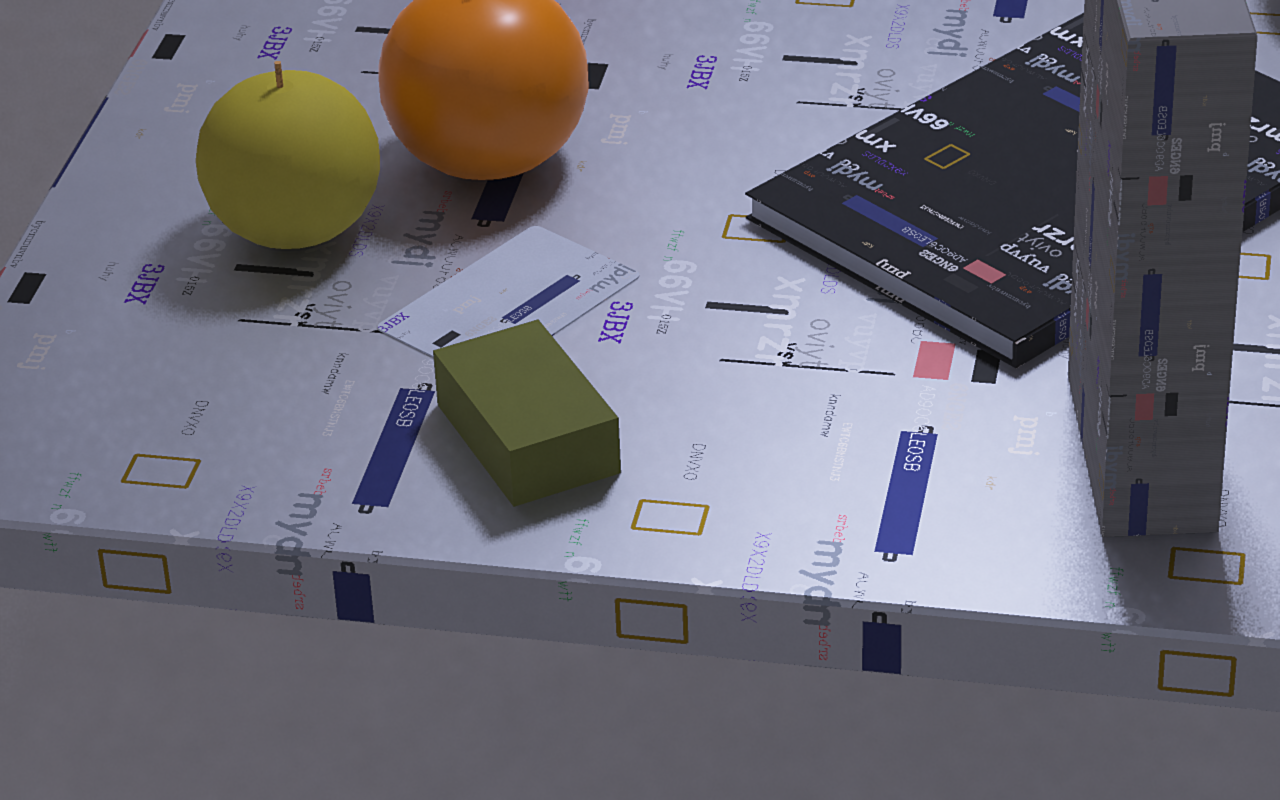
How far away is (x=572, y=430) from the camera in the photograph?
1.179 meters

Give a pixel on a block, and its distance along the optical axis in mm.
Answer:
[527, 412], 1188 mm

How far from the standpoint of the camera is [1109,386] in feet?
3.688

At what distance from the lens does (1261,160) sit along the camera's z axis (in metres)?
1.322

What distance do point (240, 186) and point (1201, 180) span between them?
1.236 ft

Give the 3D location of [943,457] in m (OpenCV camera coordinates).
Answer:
(0.103, 0.020, 1.199)

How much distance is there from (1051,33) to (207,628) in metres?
1.044

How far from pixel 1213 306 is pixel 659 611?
206 mm

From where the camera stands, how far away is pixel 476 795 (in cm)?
216.1

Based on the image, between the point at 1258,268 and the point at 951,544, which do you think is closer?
the point at 951,544

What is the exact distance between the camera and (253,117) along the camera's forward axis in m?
1.281

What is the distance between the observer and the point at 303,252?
1.315 metres

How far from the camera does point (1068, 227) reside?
4.232 ft

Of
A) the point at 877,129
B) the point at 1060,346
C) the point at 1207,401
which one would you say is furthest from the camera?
the point at 877,129

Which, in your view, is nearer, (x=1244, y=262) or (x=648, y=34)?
(x=1244, y=262)

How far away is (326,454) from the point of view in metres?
1.212

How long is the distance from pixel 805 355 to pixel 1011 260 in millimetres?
86

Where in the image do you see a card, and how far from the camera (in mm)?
(511,292), 1287 mm

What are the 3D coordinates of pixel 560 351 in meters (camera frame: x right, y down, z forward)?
(-0.027, -0.017, 1.216)
